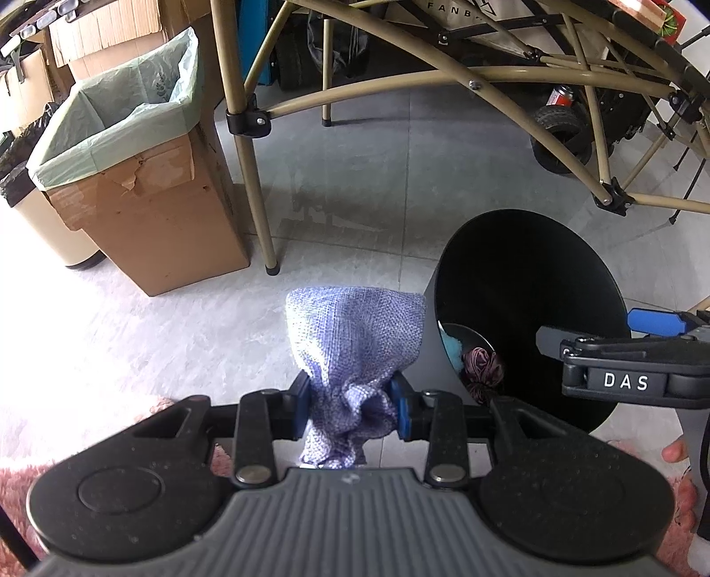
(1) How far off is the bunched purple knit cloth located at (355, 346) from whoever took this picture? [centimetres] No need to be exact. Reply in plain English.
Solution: Depth: 14 cm.
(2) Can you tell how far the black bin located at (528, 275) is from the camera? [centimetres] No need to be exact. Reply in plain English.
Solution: That's 36 cm.
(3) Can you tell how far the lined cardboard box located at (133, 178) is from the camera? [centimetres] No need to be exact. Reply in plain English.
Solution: 29 cm.
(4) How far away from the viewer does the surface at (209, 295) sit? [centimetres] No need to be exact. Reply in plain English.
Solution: Depth: 54 cm.
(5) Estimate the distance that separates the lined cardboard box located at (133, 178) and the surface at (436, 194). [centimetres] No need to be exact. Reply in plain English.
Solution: They're about 56 cm apart.
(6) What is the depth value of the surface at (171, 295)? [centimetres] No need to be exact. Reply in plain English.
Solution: 53 cm from the camera.
